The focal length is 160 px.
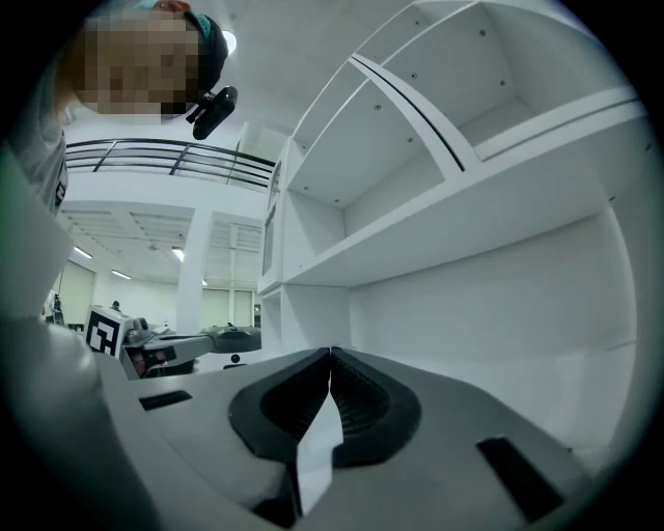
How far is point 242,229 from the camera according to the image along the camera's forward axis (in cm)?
210.2

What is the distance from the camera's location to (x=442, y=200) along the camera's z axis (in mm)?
107

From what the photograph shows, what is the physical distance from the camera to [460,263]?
0.272 metres

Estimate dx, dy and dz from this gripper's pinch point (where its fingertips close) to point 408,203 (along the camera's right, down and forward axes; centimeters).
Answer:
(7.7, -11.1, 2.5)

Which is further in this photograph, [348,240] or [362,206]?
[362,206]

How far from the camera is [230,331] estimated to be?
0.821 m

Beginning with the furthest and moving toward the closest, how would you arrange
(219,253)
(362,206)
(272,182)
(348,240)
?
1. (219,253)
2. (272,182)
3. (362,206)
4. (348,240)

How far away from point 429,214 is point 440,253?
0.145m

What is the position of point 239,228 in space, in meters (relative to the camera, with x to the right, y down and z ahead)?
(-1.386, -0.546, 2.068)

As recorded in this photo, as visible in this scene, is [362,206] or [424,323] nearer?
[424,323]

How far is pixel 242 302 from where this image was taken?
4.959m

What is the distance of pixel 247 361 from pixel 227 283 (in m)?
4.238

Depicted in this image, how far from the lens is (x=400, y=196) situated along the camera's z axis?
0.402m

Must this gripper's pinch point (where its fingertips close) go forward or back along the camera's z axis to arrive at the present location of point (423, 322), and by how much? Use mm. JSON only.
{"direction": "forward", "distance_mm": 215}

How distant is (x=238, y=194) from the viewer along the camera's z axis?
5.705ft

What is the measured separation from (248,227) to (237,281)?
2749 millimetres

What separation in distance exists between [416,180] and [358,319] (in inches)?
17.55

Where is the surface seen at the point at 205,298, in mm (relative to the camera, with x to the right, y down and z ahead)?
(-4117, 1052, 4184)

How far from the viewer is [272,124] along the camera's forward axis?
263.0cm

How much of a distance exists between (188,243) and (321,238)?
1695 mm

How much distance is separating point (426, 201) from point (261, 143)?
435.6 centimetres

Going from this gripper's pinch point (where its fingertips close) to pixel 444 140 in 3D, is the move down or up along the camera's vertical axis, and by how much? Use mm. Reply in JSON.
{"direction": "up", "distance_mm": 167}

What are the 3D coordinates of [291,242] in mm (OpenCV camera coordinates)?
(-123, -68, 441)

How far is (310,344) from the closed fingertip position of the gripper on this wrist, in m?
0.337

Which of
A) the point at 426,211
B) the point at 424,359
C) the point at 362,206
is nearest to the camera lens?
the point at 426,211

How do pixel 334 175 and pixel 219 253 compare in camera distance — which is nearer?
pixel 334 175

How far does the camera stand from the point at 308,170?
421 millimetres
